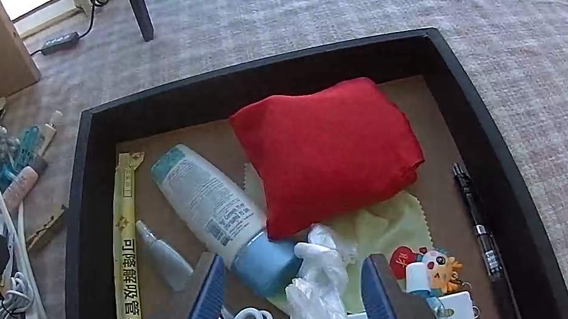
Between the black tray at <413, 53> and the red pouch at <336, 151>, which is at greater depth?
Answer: My answer is the black tray.
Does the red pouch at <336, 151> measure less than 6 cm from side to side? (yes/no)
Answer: no
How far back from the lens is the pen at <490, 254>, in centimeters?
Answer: Roughly 22.5 cm.
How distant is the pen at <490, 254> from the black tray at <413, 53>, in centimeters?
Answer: Around 17.5 cm.
